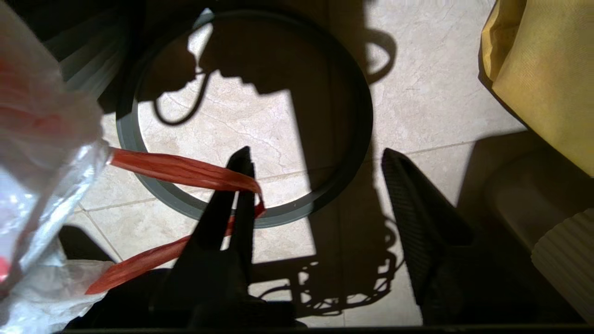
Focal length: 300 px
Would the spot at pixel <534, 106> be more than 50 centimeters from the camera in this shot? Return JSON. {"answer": false}
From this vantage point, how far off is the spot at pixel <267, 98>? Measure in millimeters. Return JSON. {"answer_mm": 314}
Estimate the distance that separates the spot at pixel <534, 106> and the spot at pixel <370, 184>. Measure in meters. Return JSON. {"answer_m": 0.191}
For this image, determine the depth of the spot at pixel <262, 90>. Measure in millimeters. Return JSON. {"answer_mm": 309}
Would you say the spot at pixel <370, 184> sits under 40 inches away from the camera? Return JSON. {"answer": true}
